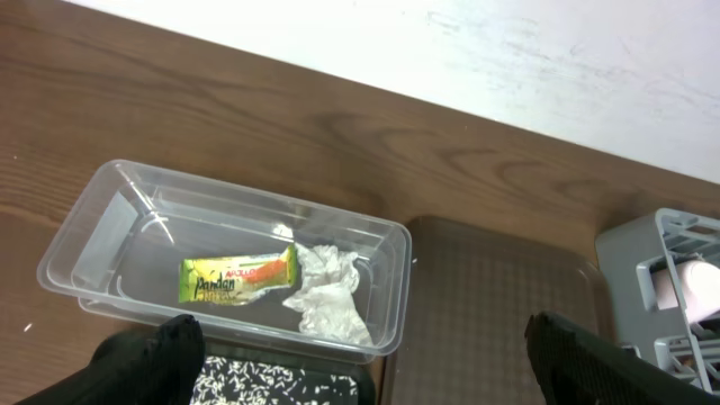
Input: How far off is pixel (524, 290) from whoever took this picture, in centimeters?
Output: That's 49.7 centimeters.
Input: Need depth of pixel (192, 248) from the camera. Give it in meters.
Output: Maybe 0.435 meters.
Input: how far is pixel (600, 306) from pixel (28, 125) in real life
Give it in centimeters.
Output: Looks like 80.8 centimeters.
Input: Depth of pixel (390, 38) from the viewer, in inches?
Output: About 21.1 inches from the camera.
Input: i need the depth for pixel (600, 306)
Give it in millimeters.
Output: About 504 millimeters.
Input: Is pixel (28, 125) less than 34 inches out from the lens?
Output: Yes
